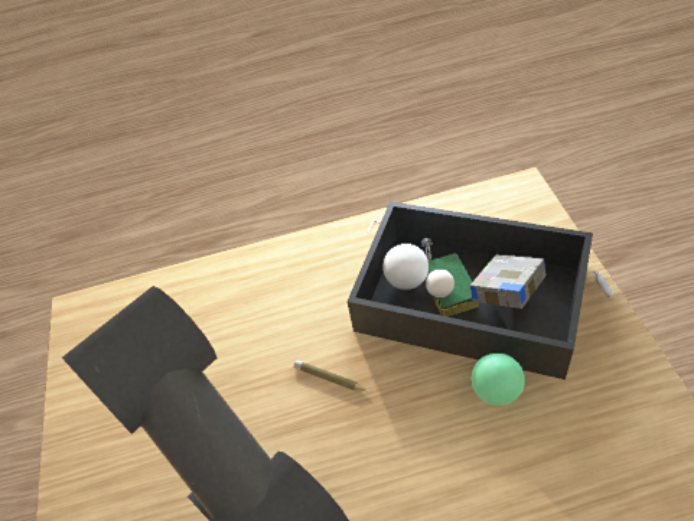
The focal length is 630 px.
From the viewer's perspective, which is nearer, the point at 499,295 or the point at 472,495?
the point at 472,495

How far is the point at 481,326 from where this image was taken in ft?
2.686

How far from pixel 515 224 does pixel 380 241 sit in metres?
0.199

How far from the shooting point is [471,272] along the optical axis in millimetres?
970

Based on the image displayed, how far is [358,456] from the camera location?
80.3 centimetres

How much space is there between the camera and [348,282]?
99.1 cm

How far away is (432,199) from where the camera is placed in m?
1.084

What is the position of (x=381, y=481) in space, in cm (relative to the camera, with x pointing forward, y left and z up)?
(77.9, -4.3, -27.5)

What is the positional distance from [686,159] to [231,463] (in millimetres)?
2231

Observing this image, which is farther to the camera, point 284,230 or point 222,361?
point 284,230

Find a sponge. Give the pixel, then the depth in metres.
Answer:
(459, 290), 0.915 metres

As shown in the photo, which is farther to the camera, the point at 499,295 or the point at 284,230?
the point at 284,230

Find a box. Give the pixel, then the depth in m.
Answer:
(508, 280), 0.866 m

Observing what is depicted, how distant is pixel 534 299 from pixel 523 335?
13.5 centimetres

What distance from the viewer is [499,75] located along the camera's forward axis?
8.736 feet

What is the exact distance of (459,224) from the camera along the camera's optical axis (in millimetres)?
962

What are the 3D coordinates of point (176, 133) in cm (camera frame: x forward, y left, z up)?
(269.3, 72.2, 53.7)

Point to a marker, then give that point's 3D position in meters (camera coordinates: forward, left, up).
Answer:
(329, 375), at (0.872, 0.024, -0.160)

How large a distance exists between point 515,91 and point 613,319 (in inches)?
74.12

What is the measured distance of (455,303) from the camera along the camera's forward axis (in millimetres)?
902

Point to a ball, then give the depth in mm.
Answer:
[498,378], 781 mm
